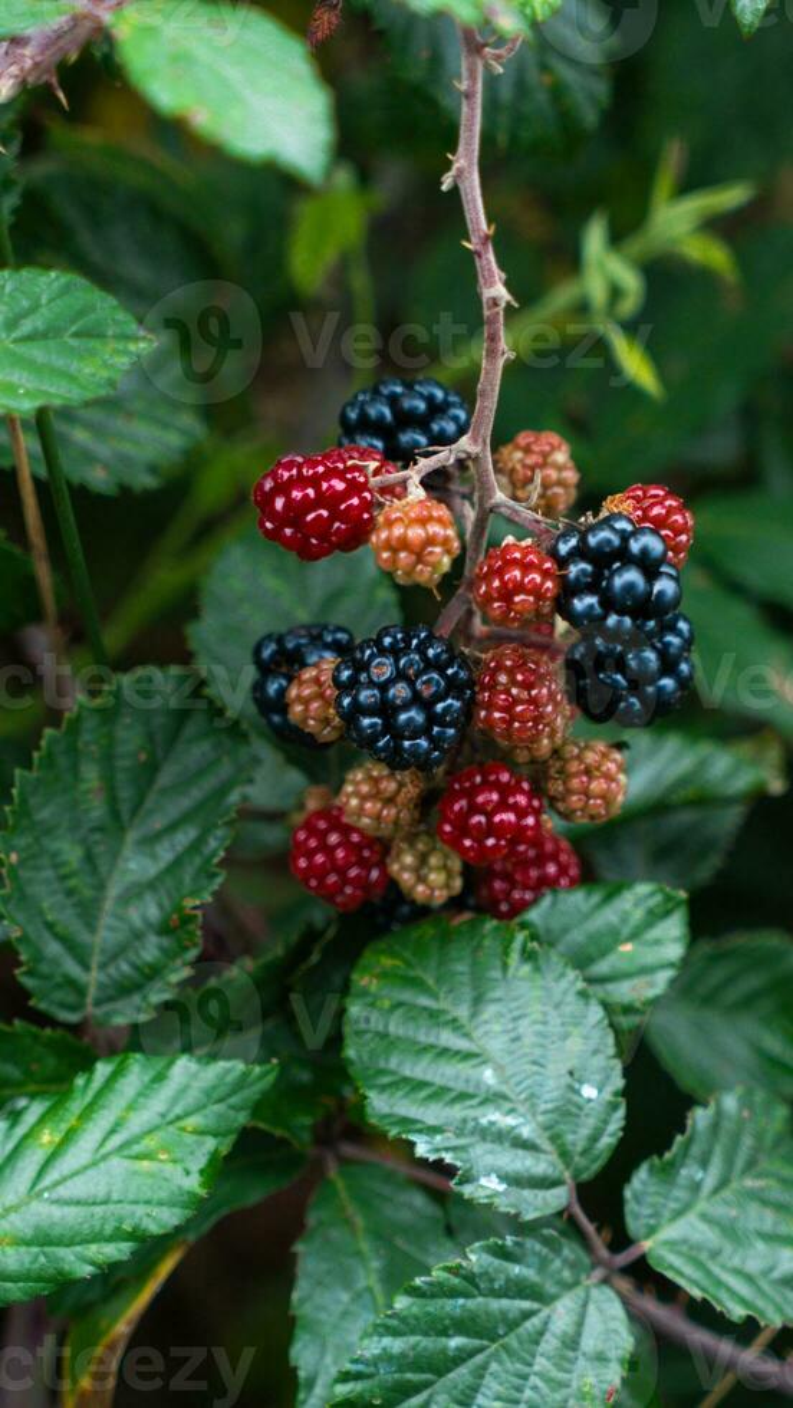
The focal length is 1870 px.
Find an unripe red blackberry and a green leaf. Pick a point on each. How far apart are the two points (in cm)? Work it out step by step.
Unripe red blackberry: pixel (319, 500), depth: about 23.8 cm
Green leaf: pixel (487, 1059), depth: about 26.3 cm
Difference in the image plane: about 7.9 cm
Depth difference = 26.3 - 23.8 = 2.5 cm
Straight-line distance = sqrt(difference in the image plane^2 + depth difference^2) = sqrt(7.9^2 + 2.5^2) = 8.3 cm
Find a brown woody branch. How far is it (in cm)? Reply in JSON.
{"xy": [492, 334], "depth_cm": 23.1}
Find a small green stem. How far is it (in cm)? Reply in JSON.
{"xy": [71, 533], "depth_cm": 27.7}
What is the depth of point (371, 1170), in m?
0.288
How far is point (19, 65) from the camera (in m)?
0.247
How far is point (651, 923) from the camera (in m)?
0.279
